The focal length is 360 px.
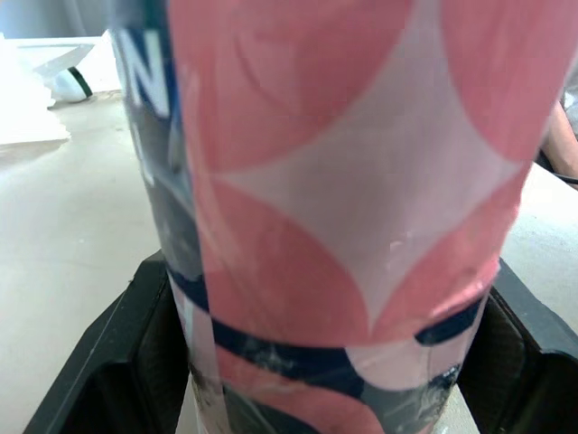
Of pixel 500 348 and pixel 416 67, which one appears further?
pixel 500 348

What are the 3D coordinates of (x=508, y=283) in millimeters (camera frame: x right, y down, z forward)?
(41, 13, 66)

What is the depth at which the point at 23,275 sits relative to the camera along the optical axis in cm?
12.5

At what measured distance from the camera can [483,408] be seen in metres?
0.066

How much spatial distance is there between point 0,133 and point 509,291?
11.02 inches

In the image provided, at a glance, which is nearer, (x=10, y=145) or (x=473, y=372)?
(x=473, y=372)

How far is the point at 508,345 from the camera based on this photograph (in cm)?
6.1

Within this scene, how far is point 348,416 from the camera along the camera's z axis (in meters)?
0.060

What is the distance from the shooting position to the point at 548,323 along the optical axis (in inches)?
2.34

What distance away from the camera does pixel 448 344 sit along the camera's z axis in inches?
2.40

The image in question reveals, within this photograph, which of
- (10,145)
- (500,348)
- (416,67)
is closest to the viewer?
(416,67)

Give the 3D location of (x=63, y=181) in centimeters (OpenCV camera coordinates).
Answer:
(-12.1, -1.9, 18.7)

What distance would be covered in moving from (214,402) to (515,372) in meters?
0.053

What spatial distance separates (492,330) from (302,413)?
0.037 m

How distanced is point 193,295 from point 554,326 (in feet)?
0.196

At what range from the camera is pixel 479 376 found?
0.222 feet

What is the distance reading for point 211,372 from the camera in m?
0.062

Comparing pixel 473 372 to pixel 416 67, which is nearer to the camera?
pixel 416 67

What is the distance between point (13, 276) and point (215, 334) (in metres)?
0.109

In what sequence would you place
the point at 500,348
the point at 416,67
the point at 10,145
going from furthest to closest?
the point at 10,145 → the point at 500,348 → the point at 416,67

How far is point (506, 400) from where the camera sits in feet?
0.202

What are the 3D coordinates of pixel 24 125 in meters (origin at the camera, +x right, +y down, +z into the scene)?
(-0.173, -0.059, 0.228)
